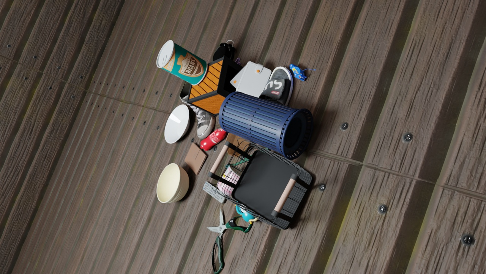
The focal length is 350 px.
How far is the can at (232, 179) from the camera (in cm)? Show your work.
Opposite edges: (235, 172), (222, 193)
Actual span: about 7.8 cm
Span in pixels = sqrt((235 - 222)^2 + (193 - 172)^2) = 25 px
Depth = focal length * actual span / span in pixels = 350 * 7.8 / 25 = 109.2 cm
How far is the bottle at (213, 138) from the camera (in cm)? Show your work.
Opposite edges: (201, 148), (224, 130)
Actual span: about 10.7 cm
Span in pixels = sqrt((224 - 201)^2 + (148 - 130)^2) = 29 px
Depth = focal length * actual span / span in pixels = 350 * 10.7 / 29 = 129.1 cm
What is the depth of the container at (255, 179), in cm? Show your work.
Opposite edges: (215, 160), (303, 204)
Actual span: about 25.9 cm
Span in pixels = sqrt((303 - 215)^2 + (204 - 160)^2) = 98 px
Depth = focal length * actual span / span in pixels = 350 * 25.9 / 98 = 92.5 cm
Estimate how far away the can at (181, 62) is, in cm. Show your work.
Opposite edges: (159, 50), (206, 74)
Actual span: about 18.0 cm
Span in pixels = sqrt((206 - 159)^2 + (74 - 50)^2) = 53 px
Depth = focal length * actual span / span in pixels = 350 * 18.0 / 53 = 118.9 cm
